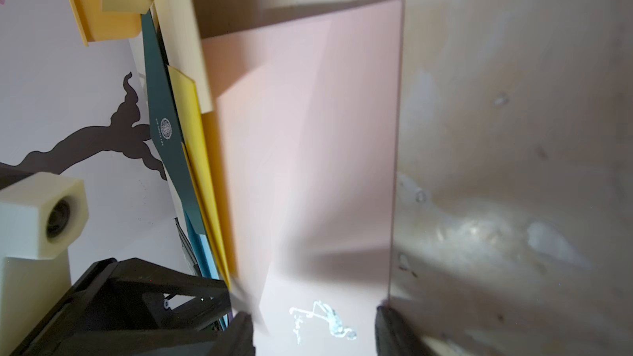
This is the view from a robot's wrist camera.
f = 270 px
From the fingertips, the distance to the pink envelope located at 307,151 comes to 5.8 centimetres.
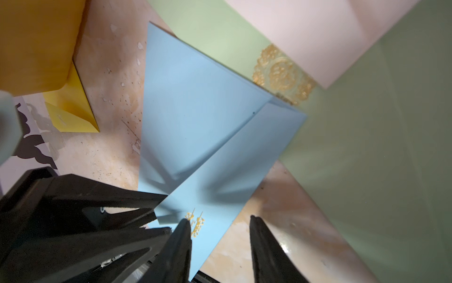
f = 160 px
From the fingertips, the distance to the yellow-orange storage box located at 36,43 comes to 21.7 centimetres.
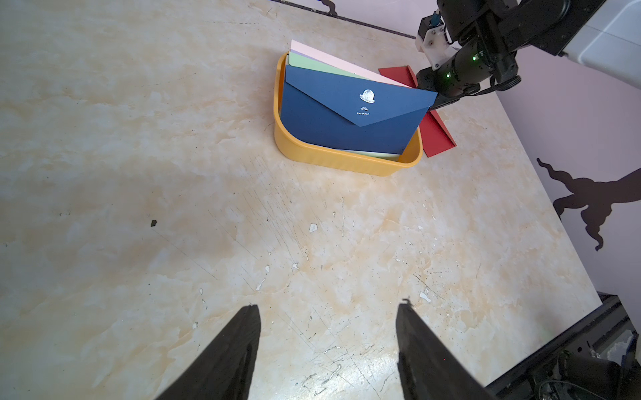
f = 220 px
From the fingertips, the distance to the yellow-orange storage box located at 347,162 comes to 26.1 centimetres.
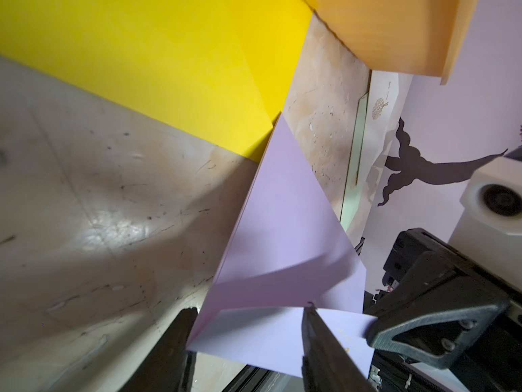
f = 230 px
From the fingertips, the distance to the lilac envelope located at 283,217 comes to 5.6 centimetres.
